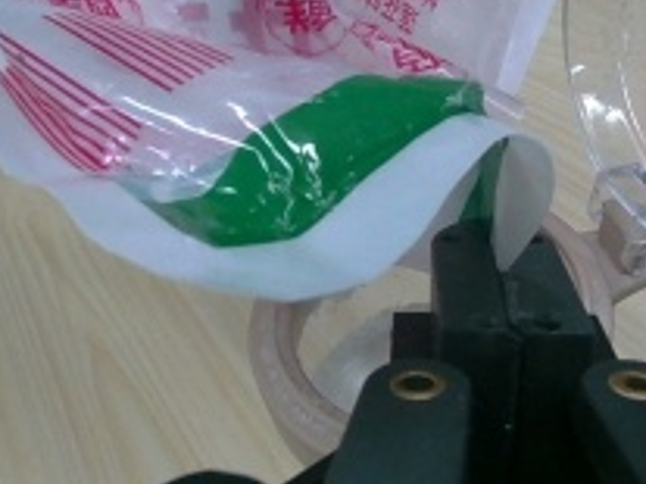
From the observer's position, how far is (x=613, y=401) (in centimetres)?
6.7

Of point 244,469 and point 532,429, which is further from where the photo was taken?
point 244,469

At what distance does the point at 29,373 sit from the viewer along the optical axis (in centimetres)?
28.7

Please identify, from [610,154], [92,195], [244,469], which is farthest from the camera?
[244,469]

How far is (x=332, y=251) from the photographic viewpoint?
97mm

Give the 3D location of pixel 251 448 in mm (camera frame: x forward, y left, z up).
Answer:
(240, 24, -71)

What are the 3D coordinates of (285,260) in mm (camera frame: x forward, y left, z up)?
(98, 5, -3)

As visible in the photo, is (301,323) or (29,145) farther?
(301,323)

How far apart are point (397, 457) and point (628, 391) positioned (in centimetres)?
2.7

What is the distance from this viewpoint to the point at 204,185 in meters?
0.099

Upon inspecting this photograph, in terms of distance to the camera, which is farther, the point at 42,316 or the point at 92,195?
the point at 42,316

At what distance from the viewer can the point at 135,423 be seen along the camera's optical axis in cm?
25.8

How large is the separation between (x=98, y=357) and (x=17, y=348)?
1.52 inches

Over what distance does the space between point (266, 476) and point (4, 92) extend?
0.163 metres

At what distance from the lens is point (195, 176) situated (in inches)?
3.90

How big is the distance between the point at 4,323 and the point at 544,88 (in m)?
0.278

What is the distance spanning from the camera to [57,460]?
0.255 metres

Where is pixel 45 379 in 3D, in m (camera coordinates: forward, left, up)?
(0.284, 0.106, -0.054)

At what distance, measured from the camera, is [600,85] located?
14.7cm

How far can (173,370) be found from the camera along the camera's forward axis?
10.71 inches

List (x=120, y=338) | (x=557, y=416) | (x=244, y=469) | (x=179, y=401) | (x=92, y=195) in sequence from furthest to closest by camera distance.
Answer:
(x=120, y=338) > (x=179, y=401) > (x=244, y=469) > (x=92, y=195) > (x=557, y=416)

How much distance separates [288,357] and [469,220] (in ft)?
0.174

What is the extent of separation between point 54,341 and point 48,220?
0.268 ft
